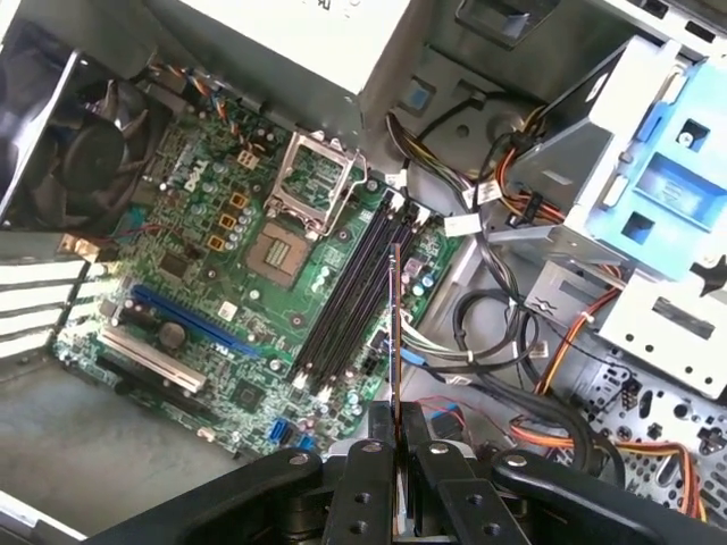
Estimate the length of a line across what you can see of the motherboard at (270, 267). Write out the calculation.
Real size ≈ 24.7 cm
Edges: (186, 427), (336, 145)
Size in the image = √((336 − 186)² + (427 − 145)²) = 319 px
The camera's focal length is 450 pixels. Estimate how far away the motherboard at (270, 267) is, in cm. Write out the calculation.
Distance = focal length × real size / size in the image = 450 × 24.7 / 319 = 34.8 cm
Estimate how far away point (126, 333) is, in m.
0.348
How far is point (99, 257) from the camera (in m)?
0.329
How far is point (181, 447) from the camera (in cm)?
33.6
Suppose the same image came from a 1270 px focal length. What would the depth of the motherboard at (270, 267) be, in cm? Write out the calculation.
Distance = focal length × real size / size in the image = 1270 × 24.7 / 319 = 98.3 cm
